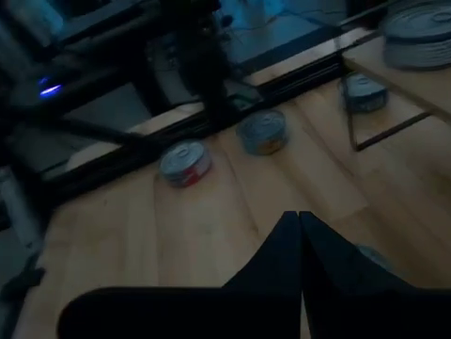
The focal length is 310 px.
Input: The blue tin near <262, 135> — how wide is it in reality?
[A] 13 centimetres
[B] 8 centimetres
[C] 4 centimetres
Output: [B]
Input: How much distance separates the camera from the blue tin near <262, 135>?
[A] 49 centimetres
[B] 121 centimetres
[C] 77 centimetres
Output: [A]
